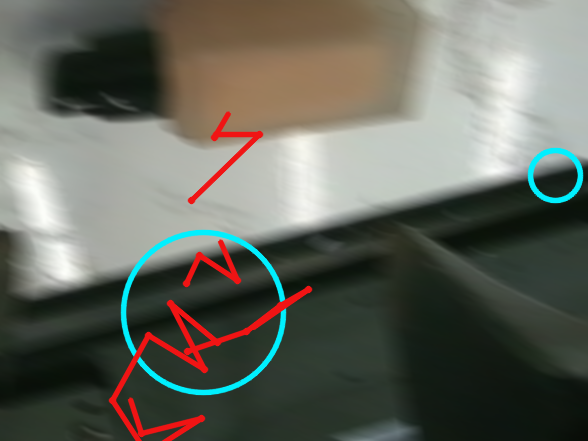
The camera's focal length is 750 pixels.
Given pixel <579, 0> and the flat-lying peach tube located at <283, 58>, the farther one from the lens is pixel <579, 0>.
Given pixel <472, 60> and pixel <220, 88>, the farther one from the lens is pixel <472, 60>.
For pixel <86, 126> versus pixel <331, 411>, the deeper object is pixel <331, 411>.
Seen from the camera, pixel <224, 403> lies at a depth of 33.8 cm.
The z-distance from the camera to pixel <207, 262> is 28.1 cm.
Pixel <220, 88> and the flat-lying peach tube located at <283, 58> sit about 1.8 cm from each other.
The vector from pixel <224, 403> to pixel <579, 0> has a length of 21.6 cm.
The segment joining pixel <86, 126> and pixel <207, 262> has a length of 7.9 cm.
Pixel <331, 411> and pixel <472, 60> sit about 18.9 cm from each other.
